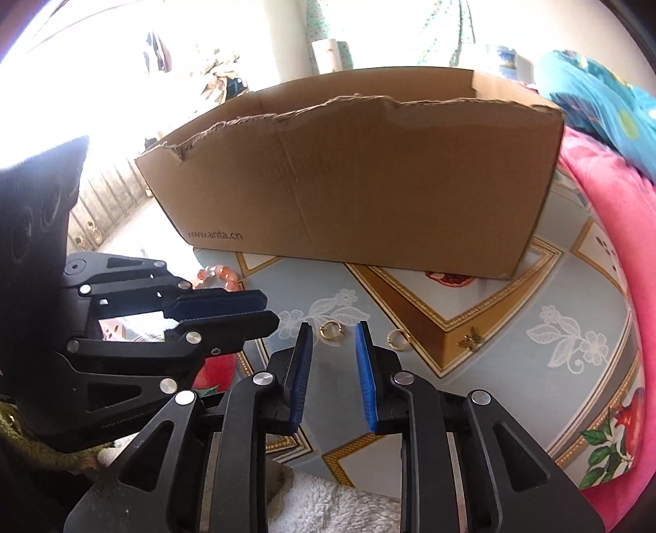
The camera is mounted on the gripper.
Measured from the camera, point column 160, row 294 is 116 mm away.
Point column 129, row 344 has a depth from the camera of 76 mm.
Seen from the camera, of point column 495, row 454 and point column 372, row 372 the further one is point column 372, row 372.
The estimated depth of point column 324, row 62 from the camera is 1507 mm.
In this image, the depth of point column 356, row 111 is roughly 99 mm.
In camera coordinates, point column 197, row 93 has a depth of 1444 mm.
